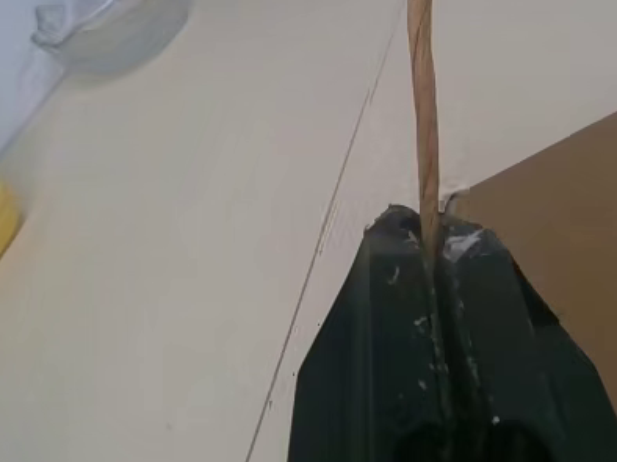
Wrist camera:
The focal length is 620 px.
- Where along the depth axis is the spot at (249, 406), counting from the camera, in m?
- Approximately 0.317 meters.
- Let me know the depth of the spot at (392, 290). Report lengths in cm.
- The spot at (392, 290) sits about 7.1 centimeters away.
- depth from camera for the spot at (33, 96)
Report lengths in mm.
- 661 millimeters or so.
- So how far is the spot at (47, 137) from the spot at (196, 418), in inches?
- It comes to 15.2 inches.
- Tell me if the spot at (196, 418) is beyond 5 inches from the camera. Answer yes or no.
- yes
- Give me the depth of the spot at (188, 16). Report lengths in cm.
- I'd estimate 65.3 centimeters.
